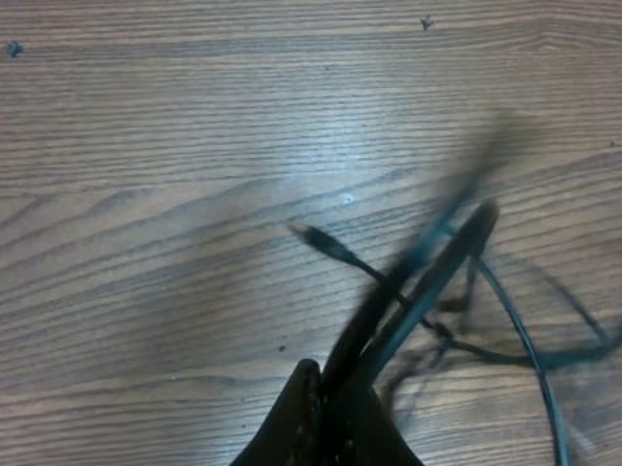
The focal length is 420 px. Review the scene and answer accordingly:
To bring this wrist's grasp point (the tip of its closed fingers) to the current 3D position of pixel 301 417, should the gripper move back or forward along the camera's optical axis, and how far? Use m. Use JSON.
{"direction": "back", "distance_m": 0.028}

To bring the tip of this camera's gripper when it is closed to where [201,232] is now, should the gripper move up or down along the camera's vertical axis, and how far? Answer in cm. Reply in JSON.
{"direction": "up", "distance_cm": 3.4}

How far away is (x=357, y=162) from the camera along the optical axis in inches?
11.22

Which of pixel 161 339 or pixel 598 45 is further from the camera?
pixel 598 45

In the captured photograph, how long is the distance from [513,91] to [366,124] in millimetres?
113

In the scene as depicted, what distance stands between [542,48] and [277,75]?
194 millimetres

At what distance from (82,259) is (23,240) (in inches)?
1.39

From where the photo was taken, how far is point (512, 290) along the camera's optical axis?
0.299 m

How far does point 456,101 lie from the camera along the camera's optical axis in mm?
291

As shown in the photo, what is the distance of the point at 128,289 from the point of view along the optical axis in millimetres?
272

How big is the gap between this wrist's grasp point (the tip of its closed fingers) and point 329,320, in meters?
0.193

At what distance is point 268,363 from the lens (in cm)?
28.2

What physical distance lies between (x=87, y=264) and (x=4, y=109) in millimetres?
105

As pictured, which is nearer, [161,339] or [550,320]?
[161,339]

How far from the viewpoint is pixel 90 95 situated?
10.52 inches

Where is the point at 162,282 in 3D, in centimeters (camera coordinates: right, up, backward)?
(-9.4, -3.2, -27.4)

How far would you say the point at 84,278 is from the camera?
0.884 feet

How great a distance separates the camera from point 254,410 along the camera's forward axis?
0.282 m

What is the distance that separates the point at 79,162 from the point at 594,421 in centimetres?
41.0

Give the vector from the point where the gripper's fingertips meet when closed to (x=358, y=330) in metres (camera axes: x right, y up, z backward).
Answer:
(0.028, -0.033, -0.193)

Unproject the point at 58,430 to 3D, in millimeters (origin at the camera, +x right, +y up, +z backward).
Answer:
(-157, -124, -270)

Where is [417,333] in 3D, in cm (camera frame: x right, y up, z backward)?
(7.6, -7.1, -29.2)

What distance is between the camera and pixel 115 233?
271mm

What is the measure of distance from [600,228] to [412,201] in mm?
151

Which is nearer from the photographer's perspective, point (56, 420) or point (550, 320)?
point (56, 420)
